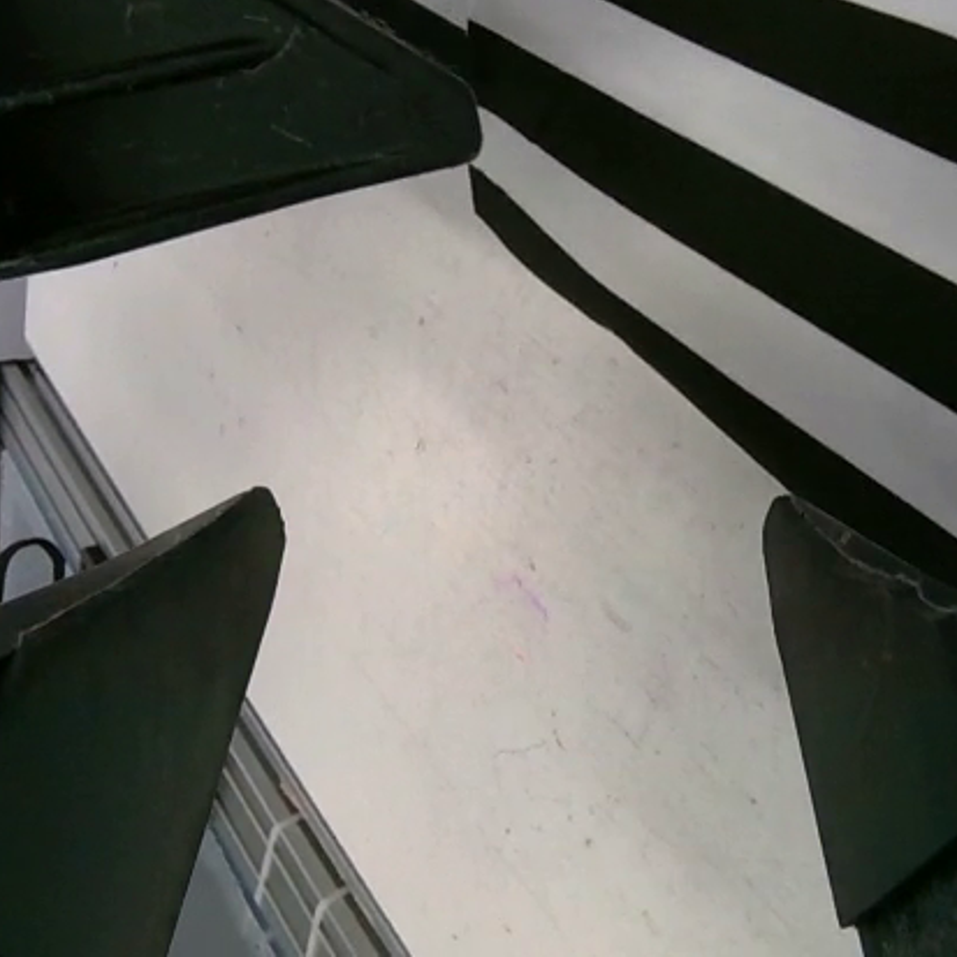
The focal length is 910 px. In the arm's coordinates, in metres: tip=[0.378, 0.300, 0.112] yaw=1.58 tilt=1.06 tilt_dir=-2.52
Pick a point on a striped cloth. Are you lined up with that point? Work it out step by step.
Striped cloth: at (907, 144)
Spot straight below the gripper: (818, 461)
Gap right in the picture ≈ 0.020 m
Gap up in the picture ≈ 0.071 m
Picture right, in the arm's axes = (cos(yaw), sin(yaw)) = (cos(1.58), sin(1.58)) = (-0.009, 1.000)
Picture up, in the arm's axes = (-sin(yaw), cos(yaw)) = (-1.000, -0.009)
Move = gap right · picture right + gap up · picture up = 0.020 · (-0.009, 1.000) + 0.071 · (-1.000, -0.009) = (-0.071, 0.019) m
New position = tip + move = (0.378, 0.300) + (-0.071, 0.019) = (0.307, 0.319) m
Length of the move = √((-0.071)² + 0.019²) = 0.073 m
Lined up (within 0.02 m)? 0.073 ≥ 0.02, so no
